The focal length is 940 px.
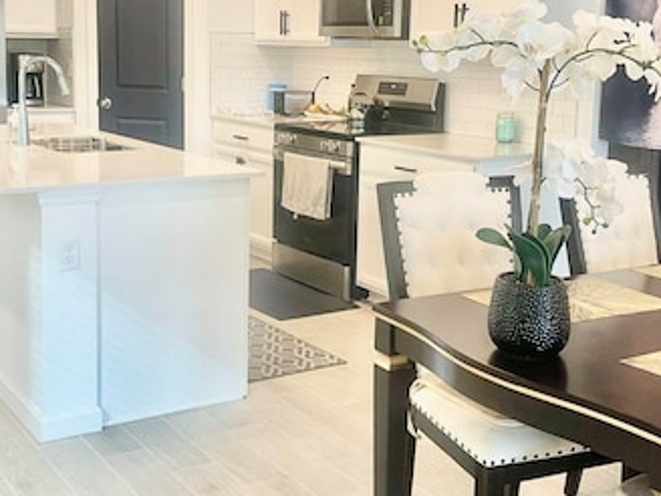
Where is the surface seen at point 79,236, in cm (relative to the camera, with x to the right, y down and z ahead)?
(-85, -4, 316)

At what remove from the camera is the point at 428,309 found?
2206 millimetres

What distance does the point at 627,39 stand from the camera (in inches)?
71.6

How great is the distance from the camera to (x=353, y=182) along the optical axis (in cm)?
488

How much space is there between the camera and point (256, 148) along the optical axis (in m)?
5.78

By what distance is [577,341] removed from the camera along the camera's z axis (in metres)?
2.01

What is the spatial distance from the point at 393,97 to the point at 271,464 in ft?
9.39

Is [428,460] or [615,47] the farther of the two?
[428,460]

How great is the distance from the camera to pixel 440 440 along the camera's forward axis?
7.70 ft

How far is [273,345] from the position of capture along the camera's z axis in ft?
14.0

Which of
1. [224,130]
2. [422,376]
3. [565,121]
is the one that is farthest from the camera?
[224,130]

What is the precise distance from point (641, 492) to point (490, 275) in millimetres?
856

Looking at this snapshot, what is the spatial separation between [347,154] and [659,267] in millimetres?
2418

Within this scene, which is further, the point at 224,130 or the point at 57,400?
the point at 224,130

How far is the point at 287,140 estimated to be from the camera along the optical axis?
210 inches

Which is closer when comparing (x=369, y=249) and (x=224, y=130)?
(x=369, y=249)

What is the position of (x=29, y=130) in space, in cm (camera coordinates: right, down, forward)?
(-142, -56, 436)

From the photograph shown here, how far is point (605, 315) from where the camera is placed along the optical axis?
2.19 metres

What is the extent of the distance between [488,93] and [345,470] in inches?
98.5

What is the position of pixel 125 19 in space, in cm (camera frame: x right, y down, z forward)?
(-141, -157, 631)

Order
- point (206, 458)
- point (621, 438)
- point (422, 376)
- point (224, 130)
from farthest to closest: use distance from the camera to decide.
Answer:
point (224, 130) → point (206, 458) → point (422, 376) → point (621, 438)

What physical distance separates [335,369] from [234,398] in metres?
0.52

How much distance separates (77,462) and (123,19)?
398 centimetres
